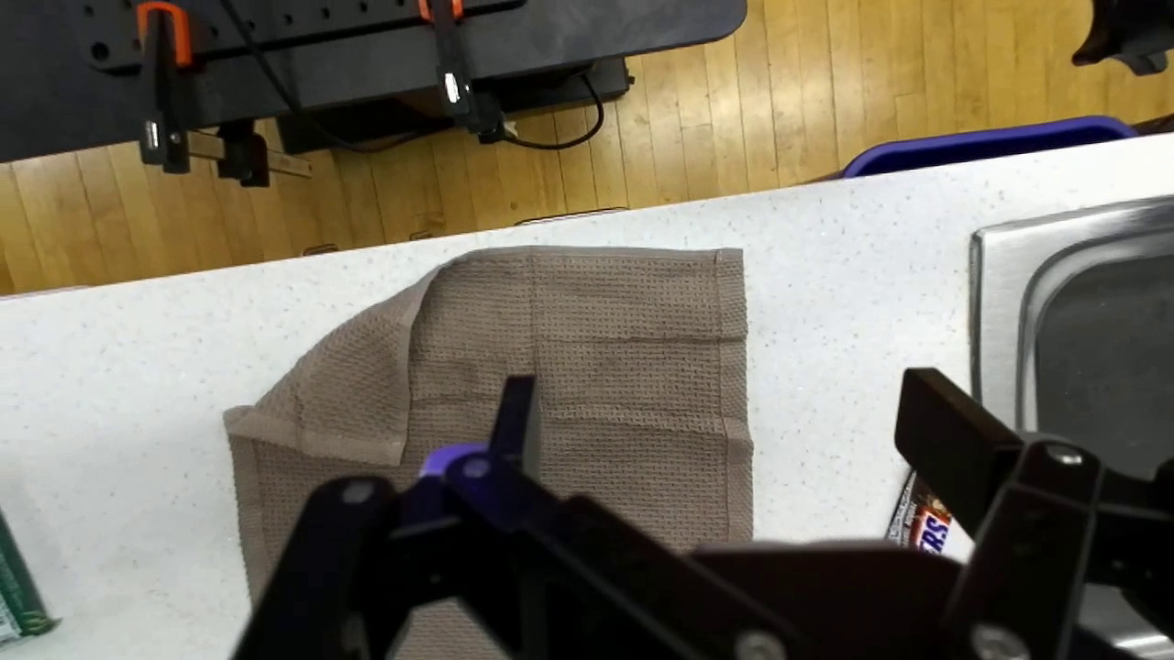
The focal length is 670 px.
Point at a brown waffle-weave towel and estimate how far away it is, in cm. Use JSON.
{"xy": [609, 319], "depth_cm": 43.8}
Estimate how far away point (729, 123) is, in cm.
125.9
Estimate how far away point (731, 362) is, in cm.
44.6
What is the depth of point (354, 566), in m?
0.090
